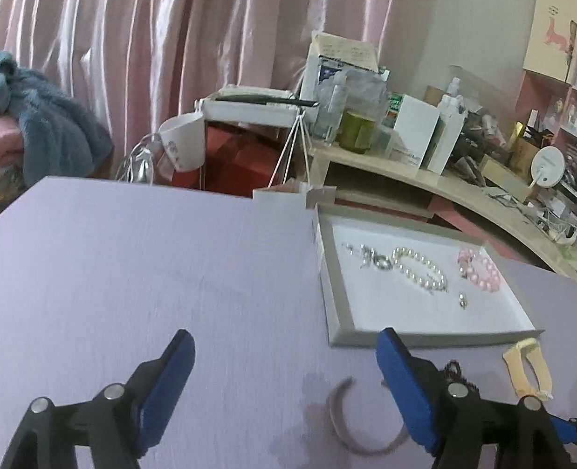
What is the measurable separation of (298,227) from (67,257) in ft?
0.887

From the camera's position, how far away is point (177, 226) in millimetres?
309

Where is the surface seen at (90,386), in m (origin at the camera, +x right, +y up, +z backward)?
(-0.140, -0.103, -0.144)

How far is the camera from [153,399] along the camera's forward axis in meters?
0.065

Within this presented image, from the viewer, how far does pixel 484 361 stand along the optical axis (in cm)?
22.2

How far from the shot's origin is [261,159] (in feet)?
2.279

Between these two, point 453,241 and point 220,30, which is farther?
point 220,30

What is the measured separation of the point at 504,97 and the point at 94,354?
1.443 meters

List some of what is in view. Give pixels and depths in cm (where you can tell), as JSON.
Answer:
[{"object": "grey cuff bangle", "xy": [351, 423]}, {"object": "jewelry tray", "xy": [337, 302]}, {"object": "lilac table", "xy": [101, 283], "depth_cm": 22.1}]

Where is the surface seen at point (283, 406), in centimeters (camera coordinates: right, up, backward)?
(-0.3, -11.6, -17.0)

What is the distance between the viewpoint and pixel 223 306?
23.1 centimetres

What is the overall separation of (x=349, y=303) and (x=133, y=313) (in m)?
0.193

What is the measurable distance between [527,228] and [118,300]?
975mm

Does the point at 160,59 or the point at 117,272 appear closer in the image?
the point at 117,272

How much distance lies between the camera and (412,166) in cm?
74.2

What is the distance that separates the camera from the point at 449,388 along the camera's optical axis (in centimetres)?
6.6

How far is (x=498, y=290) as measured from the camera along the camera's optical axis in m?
0.328

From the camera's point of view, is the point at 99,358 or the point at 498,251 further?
the point at 498,251
